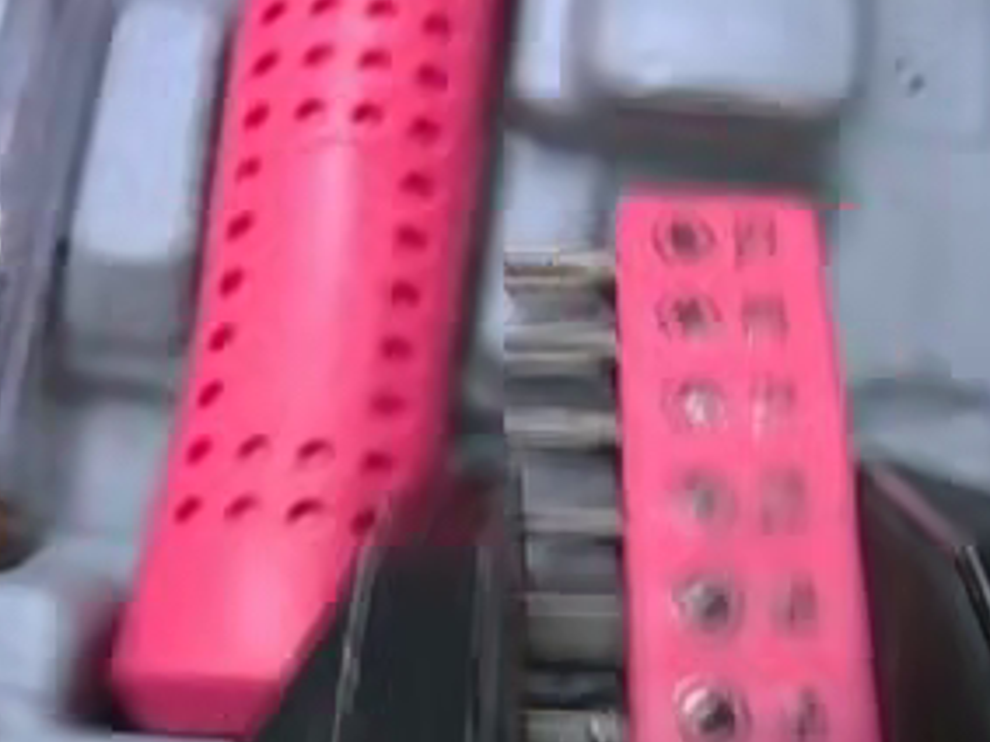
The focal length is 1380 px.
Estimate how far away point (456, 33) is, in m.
0.112
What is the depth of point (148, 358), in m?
0.112
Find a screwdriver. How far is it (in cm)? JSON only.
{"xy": [362, 78], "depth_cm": 10.8}
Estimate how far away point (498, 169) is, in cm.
11.6
